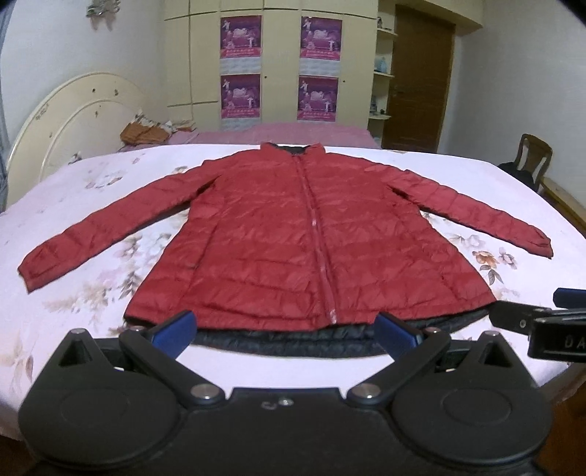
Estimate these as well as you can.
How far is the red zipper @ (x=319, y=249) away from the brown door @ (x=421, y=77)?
approx 314.2 cm
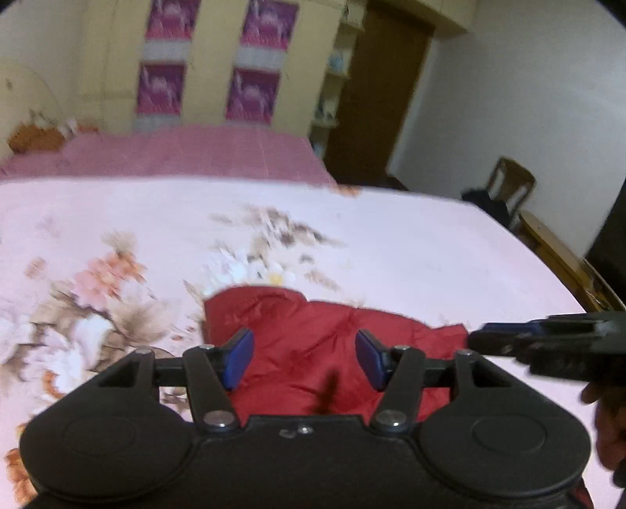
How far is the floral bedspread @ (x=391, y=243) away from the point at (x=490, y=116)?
approx 220.2 cm
